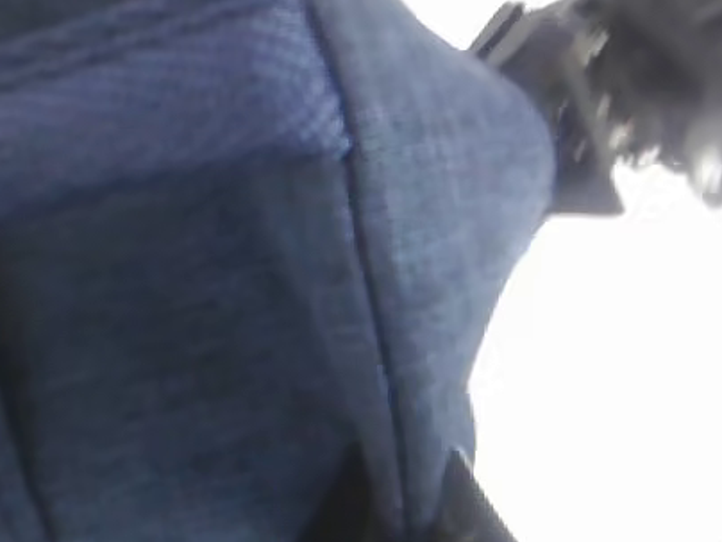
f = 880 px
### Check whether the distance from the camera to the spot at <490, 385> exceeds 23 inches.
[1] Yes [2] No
[2]

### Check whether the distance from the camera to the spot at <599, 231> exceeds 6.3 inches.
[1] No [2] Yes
[2]

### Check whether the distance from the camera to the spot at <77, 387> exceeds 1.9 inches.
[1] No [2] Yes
[2]

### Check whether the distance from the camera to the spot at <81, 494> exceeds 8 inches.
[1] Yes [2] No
[2]

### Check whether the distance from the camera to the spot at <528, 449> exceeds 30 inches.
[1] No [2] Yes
[1]

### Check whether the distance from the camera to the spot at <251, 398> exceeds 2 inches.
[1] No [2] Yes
[2]

